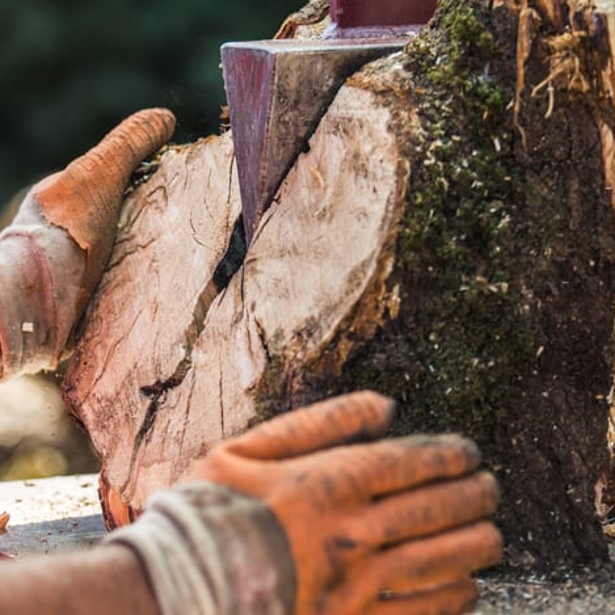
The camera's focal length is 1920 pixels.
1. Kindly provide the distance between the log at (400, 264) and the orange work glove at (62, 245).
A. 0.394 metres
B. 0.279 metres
B
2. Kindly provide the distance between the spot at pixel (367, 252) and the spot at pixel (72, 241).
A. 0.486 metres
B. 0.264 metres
B
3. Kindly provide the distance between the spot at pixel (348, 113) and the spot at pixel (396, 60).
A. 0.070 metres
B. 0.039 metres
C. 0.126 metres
B
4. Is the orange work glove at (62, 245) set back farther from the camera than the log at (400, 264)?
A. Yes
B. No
A
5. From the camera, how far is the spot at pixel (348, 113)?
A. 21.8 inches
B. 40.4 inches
B
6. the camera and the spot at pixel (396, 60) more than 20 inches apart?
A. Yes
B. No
A
